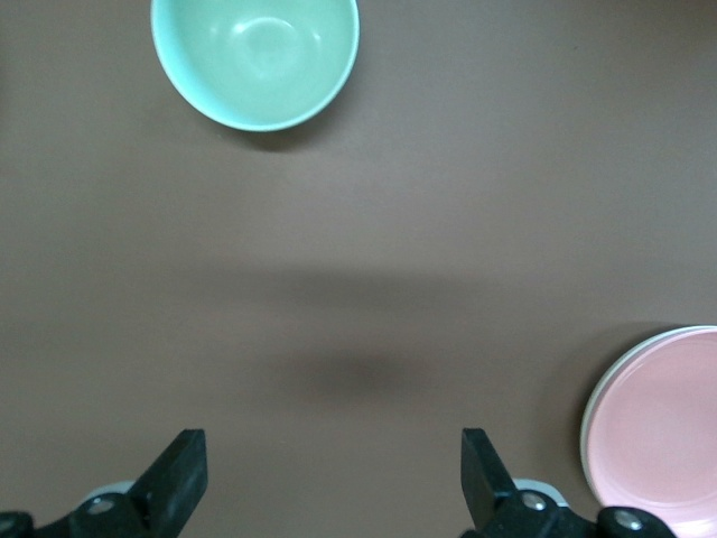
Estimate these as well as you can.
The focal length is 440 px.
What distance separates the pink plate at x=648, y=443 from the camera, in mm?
approximately 394 mm

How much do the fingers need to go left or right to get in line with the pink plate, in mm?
right: 272 mm

